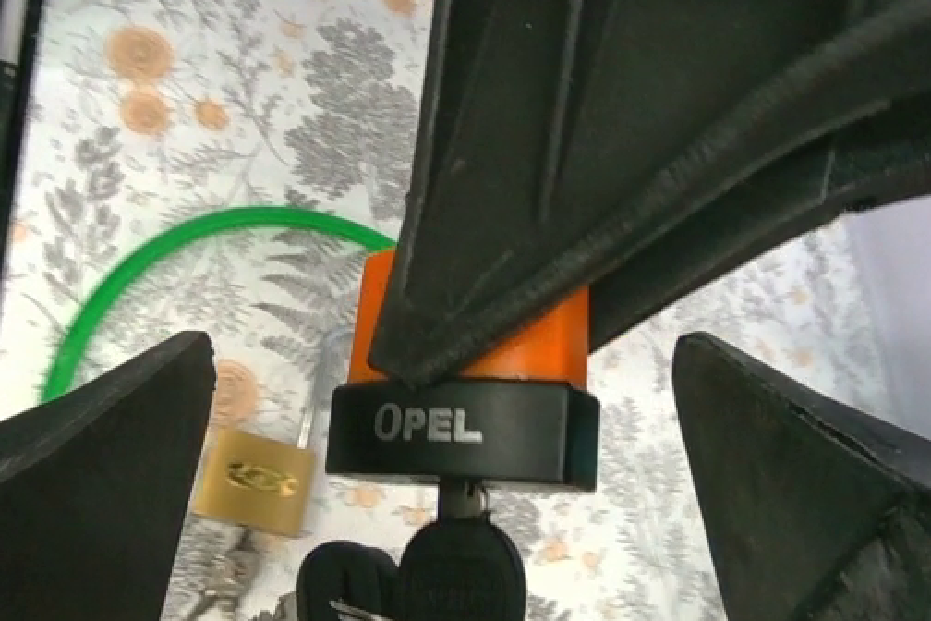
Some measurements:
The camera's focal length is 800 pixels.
In the camera's image, would moving the key at pixel (464, 573) straight to the right head it toward the padlock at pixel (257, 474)?
no
If the wrist camera were rolled a half turn about its viewing axis before the shot, which side of the key at pixel (464, 573) would the padlock appear on, left or right?
right
If a ripple spread out evenly in all directions from the camera, which object would it pass second, the key at pixel (464, 573) or the padlock?
the padlock
A robot ignoring depth compares the image sizes of the padlock and the key at pixel (464, 573). Would it overestimate or underestimate the true size of the key at pixel (464, 573) relative to the padlock?
overestimate
